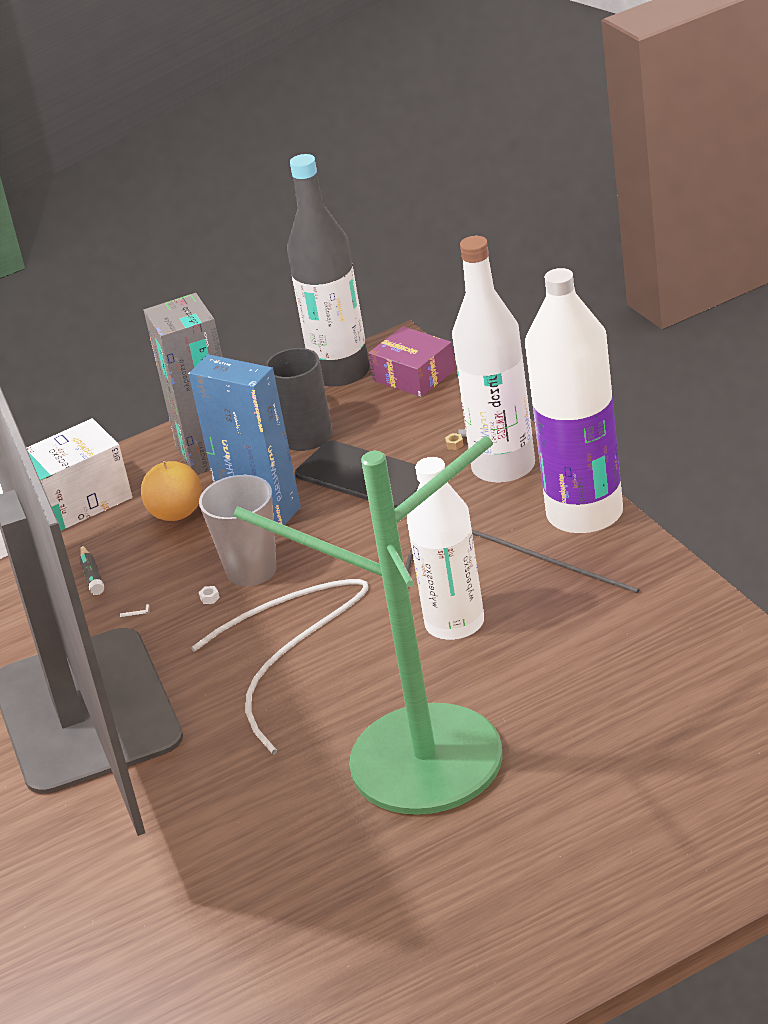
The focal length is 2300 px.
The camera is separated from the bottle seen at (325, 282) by 2.8 metres.
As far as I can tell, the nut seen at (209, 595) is 2.6 metres from the camera.
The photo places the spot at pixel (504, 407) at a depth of 2.6 metres.
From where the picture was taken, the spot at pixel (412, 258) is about 4.8 metres away.
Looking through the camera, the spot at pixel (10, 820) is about 2.3 metres away.
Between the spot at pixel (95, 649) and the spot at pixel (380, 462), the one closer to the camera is the spot at pixel (380, 462).
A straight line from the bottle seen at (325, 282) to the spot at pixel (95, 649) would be 0.6 metres long.
